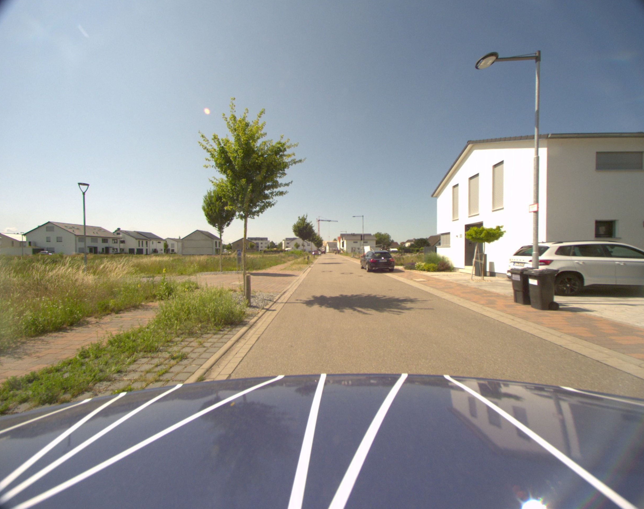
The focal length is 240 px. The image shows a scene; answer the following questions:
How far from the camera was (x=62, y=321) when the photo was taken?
15.5 feet

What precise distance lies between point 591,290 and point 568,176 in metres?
4.86

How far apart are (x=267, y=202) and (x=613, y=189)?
42.2 feet

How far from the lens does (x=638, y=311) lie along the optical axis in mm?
5697

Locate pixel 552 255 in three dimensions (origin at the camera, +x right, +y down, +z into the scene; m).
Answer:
(6.85, 0.02, 7.05)

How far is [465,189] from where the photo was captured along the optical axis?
14.5 m

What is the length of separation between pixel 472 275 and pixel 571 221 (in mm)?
4983

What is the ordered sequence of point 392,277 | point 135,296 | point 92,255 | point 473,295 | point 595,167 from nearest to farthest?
1. point 135,296
2. point 473,295
3. point 595,167
4. point 392,277
5. point 92,255

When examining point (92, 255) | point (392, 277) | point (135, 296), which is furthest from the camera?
point (92, 255)

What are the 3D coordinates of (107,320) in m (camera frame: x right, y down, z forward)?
(-4.94, 1.51, 5.57)

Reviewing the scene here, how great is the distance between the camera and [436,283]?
10.8 metres

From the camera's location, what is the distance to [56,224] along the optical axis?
64863 mm

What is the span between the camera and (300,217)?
93.8 feet

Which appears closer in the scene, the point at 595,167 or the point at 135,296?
the point at 135,296

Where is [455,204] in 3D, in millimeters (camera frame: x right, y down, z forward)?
(8847, -3344, 15810)

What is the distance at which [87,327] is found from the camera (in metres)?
5.08

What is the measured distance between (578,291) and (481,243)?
3.72 meters

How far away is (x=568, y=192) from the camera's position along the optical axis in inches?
355

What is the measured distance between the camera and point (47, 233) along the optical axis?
6490cm

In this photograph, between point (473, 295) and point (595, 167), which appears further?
point (595, 167)

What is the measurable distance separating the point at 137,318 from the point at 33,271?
15563 mm

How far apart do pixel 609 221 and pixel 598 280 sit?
14.2 feet

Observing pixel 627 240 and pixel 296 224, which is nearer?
pixel 627 240
